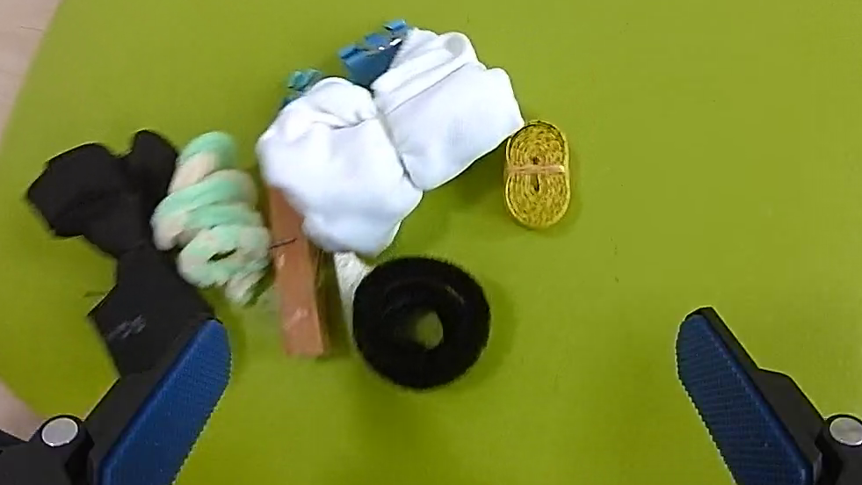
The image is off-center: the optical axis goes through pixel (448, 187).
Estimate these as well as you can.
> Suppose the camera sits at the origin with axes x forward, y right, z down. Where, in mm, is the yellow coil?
(151, 25, 2)
